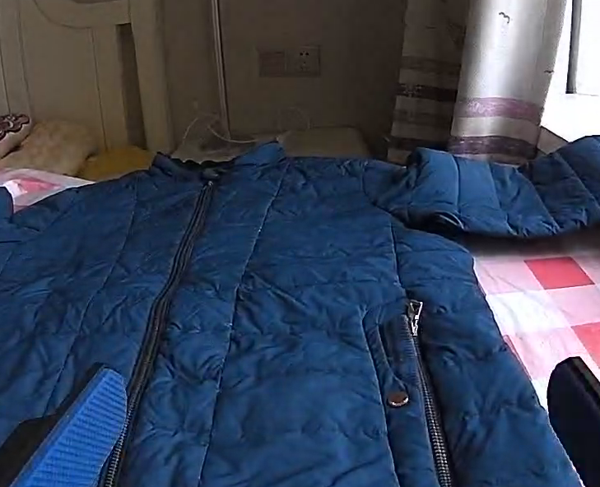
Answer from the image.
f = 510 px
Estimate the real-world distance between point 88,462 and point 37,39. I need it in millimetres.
1504 millimetres.
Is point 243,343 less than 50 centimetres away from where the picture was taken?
Yep.
